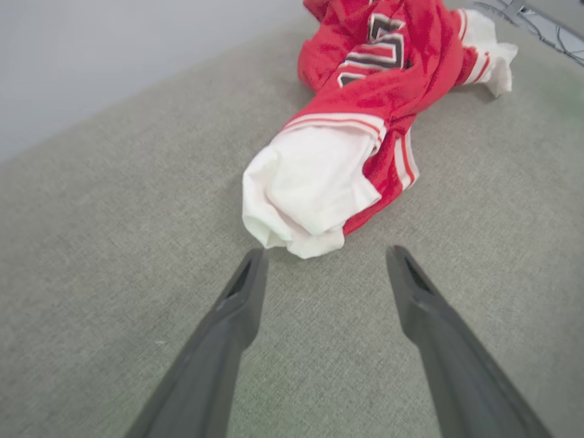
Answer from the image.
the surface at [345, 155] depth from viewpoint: 188 mm
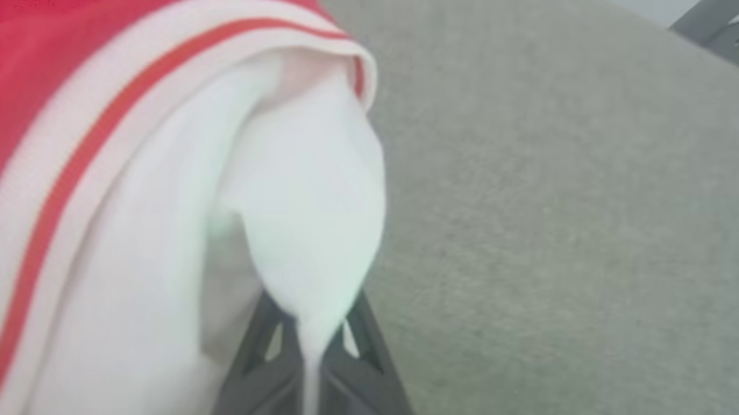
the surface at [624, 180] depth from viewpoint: 238 mm
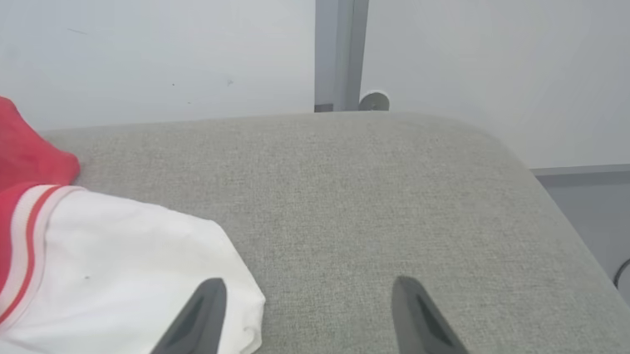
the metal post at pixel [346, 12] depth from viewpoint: 518 mm
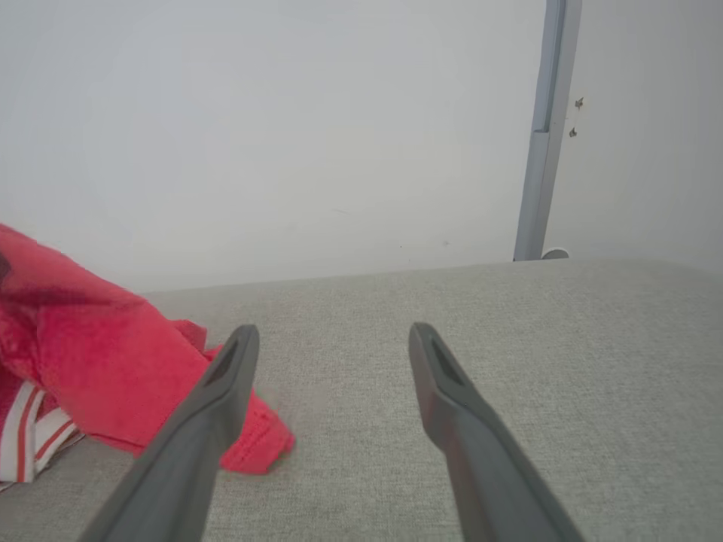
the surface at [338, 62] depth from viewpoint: 442 mm
